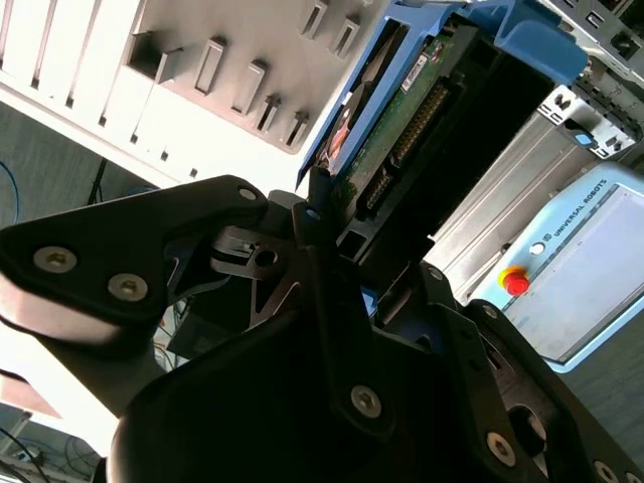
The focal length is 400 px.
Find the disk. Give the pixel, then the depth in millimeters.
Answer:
(403, 112), 120 millimeters

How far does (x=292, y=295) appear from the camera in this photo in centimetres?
9.7

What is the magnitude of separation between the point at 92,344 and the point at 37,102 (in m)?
0.521

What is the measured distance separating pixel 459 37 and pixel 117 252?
0.099m

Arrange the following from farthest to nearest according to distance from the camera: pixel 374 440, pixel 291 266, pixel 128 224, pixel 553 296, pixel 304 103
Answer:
1. pixel 553 296
2. pixel 304 103
3. pixel 291 266
4. pixel 128 224
5. pixel 374 440

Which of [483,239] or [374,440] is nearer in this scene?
[374,440]

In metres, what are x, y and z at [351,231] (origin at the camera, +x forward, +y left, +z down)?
(0.127, -0.010, -0.002)

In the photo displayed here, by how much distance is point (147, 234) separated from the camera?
3.33 inches

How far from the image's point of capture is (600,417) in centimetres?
195.6

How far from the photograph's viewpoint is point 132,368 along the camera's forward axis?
0.232 feet

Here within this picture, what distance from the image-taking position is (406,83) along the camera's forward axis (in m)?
0.128

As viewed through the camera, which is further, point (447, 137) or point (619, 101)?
point (619, 101)

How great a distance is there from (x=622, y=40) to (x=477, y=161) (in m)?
0.232

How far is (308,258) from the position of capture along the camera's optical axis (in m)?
0.098

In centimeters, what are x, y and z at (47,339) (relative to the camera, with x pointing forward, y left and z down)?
(6.9, 4.8, 1.7)

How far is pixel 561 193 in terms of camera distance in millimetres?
449

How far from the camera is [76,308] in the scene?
65mm

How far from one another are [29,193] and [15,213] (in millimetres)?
123
